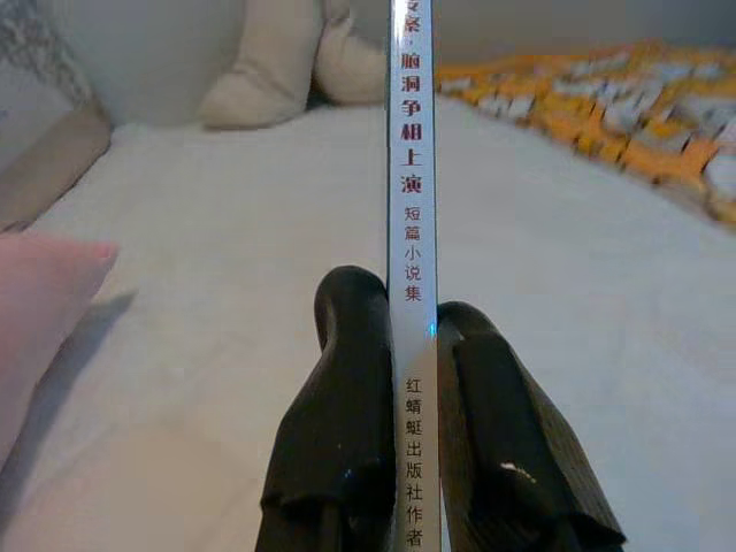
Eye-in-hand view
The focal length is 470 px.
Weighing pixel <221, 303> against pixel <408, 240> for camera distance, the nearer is pixel <408, 240>.
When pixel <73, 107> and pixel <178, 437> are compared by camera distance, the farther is pixel <73, 107>.
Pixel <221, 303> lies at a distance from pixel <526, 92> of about 80.9 centimetres.
